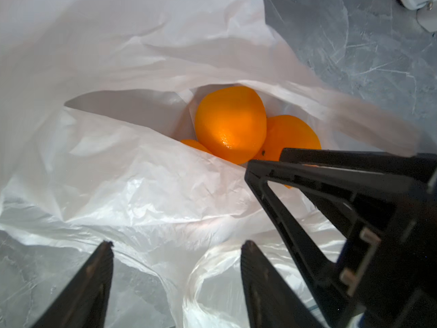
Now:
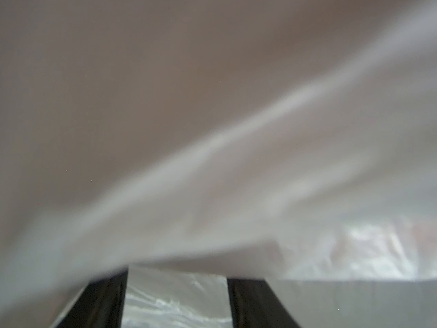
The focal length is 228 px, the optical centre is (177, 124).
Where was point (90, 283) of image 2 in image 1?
on the gripper
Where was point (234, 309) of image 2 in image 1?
on the gripper
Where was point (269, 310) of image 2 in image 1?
on the gripper
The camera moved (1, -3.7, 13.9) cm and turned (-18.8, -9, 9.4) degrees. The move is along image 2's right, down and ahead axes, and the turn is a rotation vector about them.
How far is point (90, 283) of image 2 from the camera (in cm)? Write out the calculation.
Match in image 1: it moves with the camera, so can't triangulate
Estimated depth ≈ 7.0 cm
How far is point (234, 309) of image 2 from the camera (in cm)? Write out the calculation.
Match in image 1: it moves with the camera, so can't triangulate
Estimated depth ≈ 8.3 cm
